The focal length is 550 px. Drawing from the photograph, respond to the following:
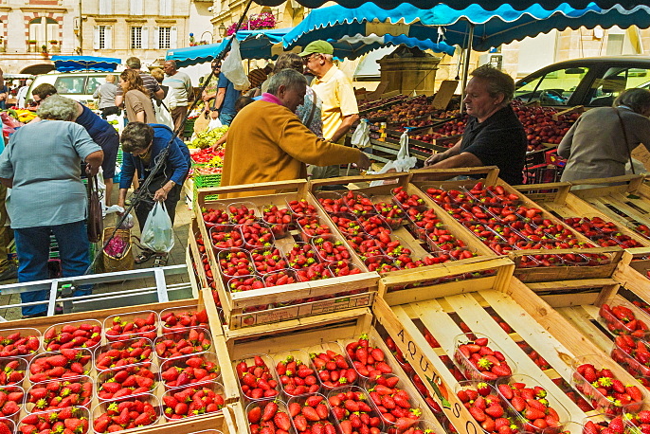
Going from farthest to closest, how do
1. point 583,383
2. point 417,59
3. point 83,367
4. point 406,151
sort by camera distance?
point 417,59 > point 406,151 > point 83,367 > point 583,383

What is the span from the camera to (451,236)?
2968mm

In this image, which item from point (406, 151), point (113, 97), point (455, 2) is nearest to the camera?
point (455, 2)

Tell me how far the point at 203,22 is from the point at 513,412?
59250 mm

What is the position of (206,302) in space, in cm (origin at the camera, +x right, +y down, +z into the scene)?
(-51, 37, 247)

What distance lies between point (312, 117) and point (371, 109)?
5.23 meters

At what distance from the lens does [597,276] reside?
265 cm

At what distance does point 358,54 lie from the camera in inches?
580

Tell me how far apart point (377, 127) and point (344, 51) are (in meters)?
6.85

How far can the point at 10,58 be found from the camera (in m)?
51.4

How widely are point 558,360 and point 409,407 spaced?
0.64 meters

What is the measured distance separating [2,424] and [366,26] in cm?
932

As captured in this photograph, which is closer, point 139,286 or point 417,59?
point 139,286

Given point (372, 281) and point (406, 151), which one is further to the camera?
point (406, 151)

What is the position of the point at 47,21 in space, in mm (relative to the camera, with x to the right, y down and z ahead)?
(-25323, -18076, 52583)

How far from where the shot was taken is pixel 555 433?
5.77ft

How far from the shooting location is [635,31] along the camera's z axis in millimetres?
13881

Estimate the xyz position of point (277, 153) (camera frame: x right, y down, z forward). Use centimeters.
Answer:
(-31, -42, 370)

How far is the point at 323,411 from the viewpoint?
1980 millimetres

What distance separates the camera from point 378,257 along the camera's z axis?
2695 millimetres

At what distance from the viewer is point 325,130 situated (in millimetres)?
6309

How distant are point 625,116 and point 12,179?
482 centimetres
